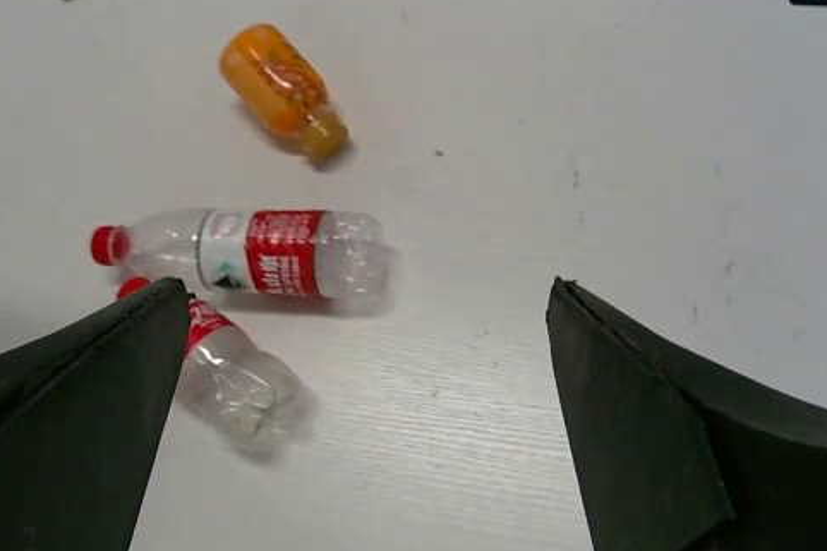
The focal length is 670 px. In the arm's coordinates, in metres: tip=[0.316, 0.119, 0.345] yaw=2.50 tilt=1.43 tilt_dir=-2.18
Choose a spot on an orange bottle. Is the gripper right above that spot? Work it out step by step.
Orange bottle: at (280, 86)
Going straight down, the gripper lands at: (477, 507)
Error right in the image ≈ -0.137 m
Error up in the image ≈ 0.307 m
Image right, in the arm's axes = (cos(yaw), sin(yaw)) = (cos(2.50), sin(2.50)) = (-0.801, 0.598)
Image up, in the arm's axes = (-sin(yaw), cos(yaw)) = (-0.598, -0.801)
Move = error right × image right + error up × image up = -0.137 × (-0.801, 0.598) + 0.307 × (-0.598, -0.801) = (-0.074, -0.328) m
New position = tip + move = (0.316, 0.119) + (-0.074, -0.328) = (0.242, -0.209) m
Length of the move = √((-0.074)² + (-0.328)²) = 0.336 m
Lined up (within 0.02 m)? 0.336 ≥ 0.02, so no
